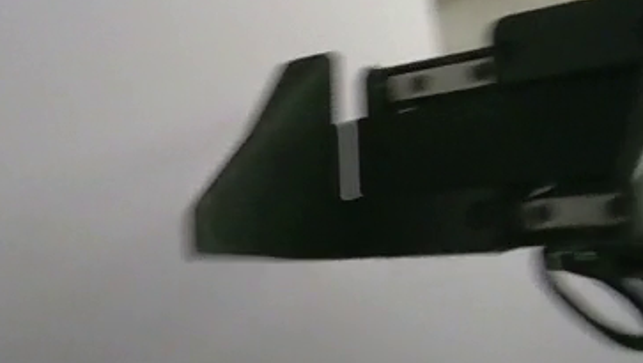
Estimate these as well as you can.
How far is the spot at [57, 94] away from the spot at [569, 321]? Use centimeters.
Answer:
51.2 cm.
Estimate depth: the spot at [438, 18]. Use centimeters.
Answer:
25.5 cm.
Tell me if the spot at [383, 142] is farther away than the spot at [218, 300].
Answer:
No.
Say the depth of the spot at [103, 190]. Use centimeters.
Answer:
71.6 cm.
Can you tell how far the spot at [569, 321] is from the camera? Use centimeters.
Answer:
69.5 cm.
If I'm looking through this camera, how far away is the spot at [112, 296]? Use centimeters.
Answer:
71.3 cm.
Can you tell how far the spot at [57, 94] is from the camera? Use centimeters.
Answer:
72.1 cm.
